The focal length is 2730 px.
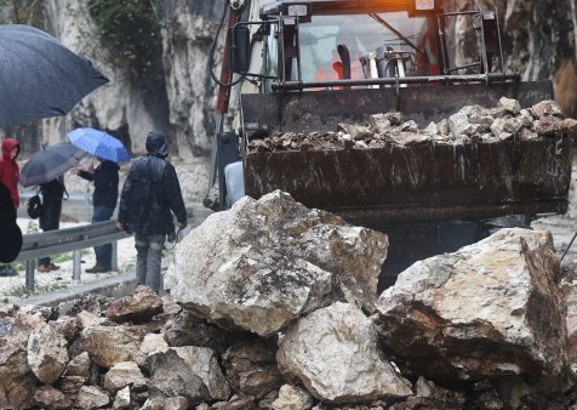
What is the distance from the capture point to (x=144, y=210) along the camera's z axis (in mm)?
30027

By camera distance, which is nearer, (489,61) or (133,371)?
(133,371)

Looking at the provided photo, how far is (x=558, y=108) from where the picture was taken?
79.6 feet

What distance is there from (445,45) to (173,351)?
1179 cm

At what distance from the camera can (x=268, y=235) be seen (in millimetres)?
19340

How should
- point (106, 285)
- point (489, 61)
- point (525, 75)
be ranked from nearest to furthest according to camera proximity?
point (489, 61) < point (106, 285) < point (525, 75)

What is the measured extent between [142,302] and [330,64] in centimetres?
882

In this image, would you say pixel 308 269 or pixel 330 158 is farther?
pixel 330 158

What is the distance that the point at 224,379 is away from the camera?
18.8m

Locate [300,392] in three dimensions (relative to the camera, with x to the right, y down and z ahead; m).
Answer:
(0.08, 1.24, 18.07)

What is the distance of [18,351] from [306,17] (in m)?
11.0

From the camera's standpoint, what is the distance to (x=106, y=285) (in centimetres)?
3522

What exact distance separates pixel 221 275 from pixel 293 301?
534 millimetres

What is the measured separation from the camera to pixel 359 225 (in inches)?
949

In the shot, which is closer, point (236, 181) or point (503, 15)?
point (236, 181)

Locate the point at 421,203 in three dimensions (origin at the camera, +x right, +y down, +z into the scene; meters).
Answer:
(1.15, -0.02, 23.54)

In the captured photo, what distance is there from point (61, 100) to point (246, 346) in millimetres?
6344

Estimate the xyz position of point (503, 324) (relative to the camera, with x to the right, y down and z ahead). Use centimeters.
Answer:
(134, 74, 1698)

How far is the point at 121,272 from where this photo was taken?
132 ft

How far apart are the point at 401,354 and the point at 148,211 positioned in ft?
40.3

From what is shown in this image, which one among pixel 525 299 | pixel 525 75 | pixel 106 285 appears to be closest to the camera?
pixel 525 299

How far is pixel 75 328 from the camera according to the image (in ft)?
65.4

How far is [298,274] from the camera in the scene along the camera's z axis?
1868 centimetres
